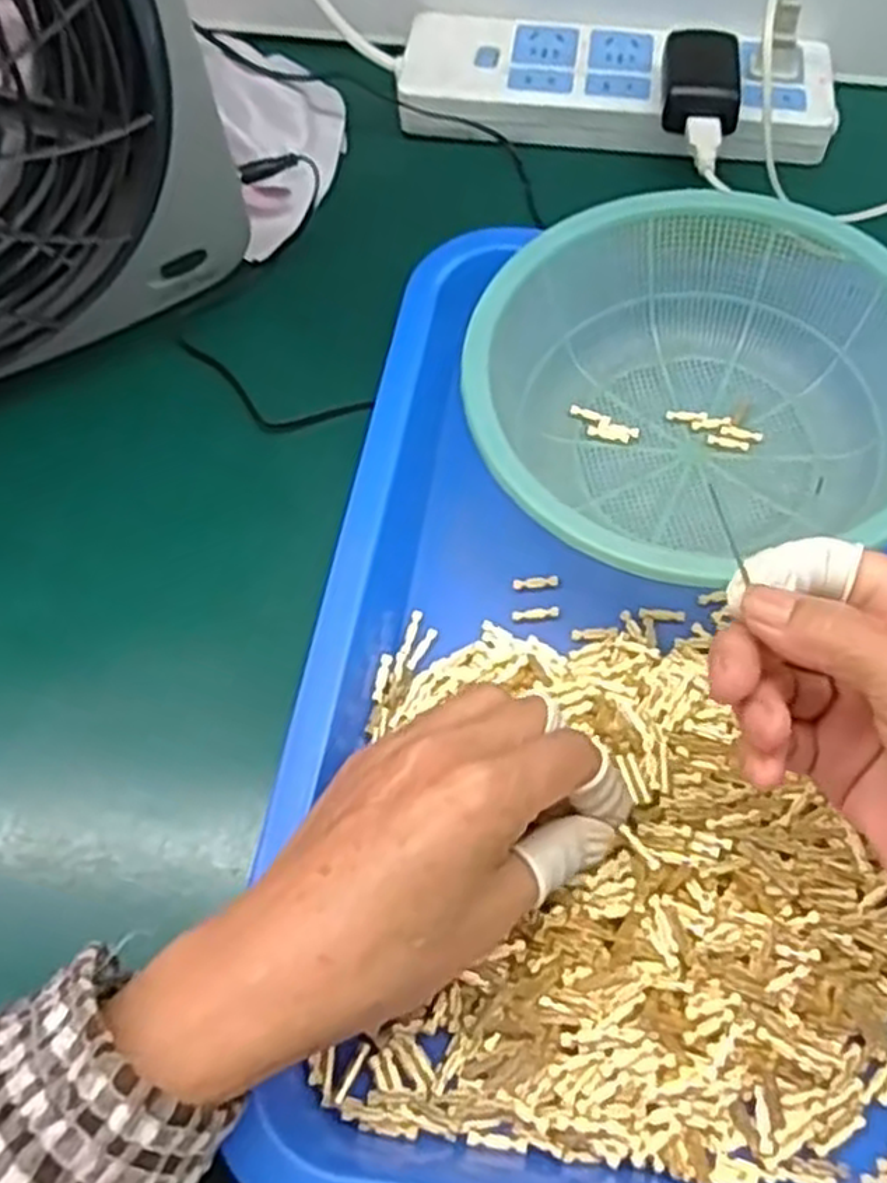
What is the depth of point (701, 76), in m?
0.47
